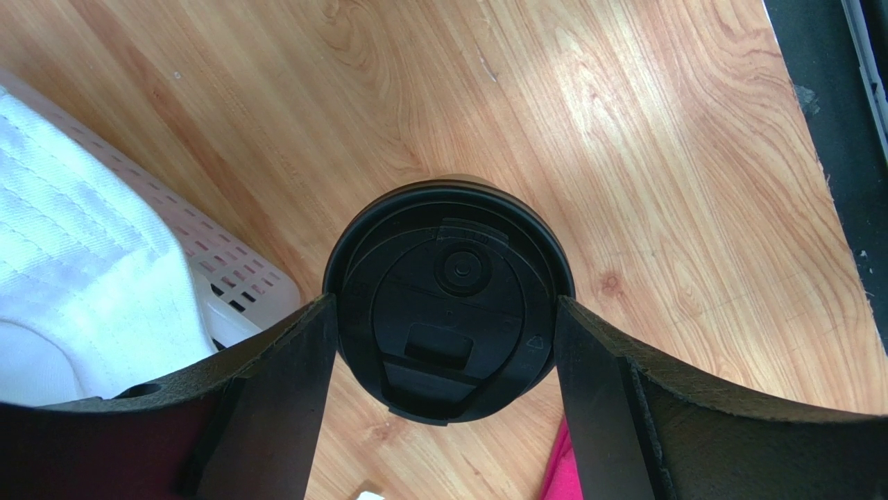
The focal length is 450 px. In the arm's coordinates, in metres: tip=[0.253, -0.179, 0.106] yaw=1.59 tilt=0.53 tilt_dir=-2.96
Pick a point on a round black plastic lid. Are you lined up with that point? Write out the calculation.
Round black plastic lid: at (448, 278)
Where the gripper would land: (448, 311)
Gap right in the image ≈ 0.000 m
Gap up in the image ≈ 0.013 m
Image right, in the arm's axes = (cos(yaw), sin(yaw)) = (cos(1.59), sin(1.59)) = (-0.019, 1.000)
Image up, in the arm's axes = (-sin(yaw), cos(yaw)) = (-1.000, -0.019)
Move = gap right × image right + gap up × image up = 0.000 × (-0.019, 1.000) + 0.013 × (-1.000, -0.019) = (-0.013, 0.000) m
Target = tip + move = (0.253, -0.179) + (-0.013, 0.000) = (0.240, -0.179) m
Length of the move = √((-0.013)² + 0.000²) = 0.013 m
Lined up (within 0.02 m)? 0.013 < 0.02, so yes
